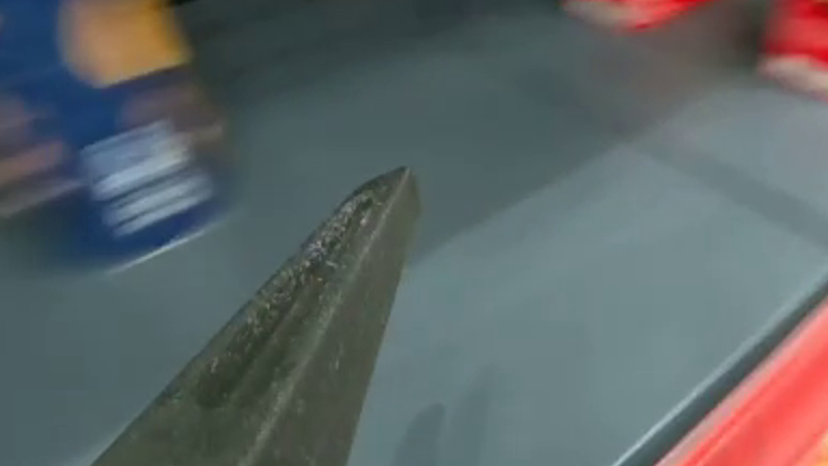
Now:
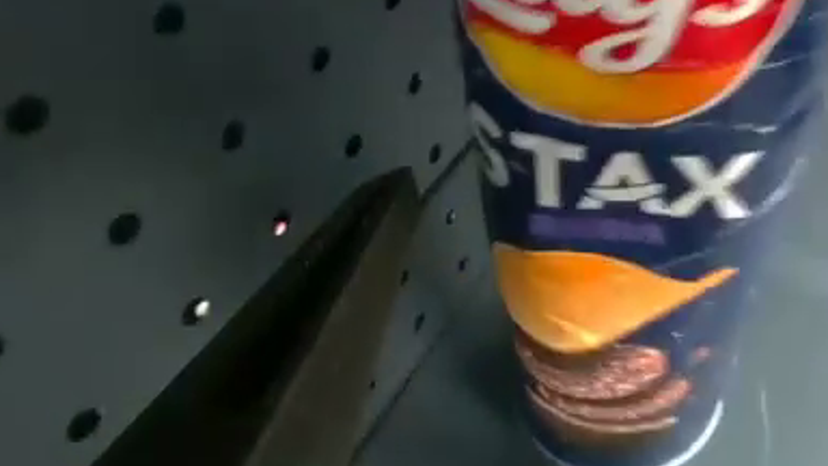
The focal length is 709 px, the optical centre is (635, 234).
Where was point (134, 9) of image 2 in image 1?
out of view
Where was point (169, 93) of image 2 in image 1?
out of view
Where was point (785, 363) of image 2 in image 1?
[271, 214]
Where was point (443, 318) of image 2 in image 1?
hidden
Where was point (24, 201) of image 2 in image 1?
out of view
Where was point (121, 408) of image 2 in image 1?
out of view
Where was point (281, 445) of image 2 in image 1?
on the gripper
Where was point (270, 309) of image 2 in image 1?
on the gripper
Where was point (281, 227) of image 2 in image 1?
out of view
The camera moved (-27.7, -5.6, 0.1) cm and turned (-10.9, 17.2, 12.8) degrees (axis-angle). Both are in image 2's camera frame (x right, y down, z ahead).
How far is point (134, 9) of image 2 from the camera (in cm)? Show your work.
Match in image 1: out of view, so can't triangulate
Estimated depth ~ 9.6 cm
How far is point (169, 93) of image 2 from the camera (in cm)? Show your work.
Match in image 1: out of view, so can't triangulate
Estimated depth ~ 10.5 cm
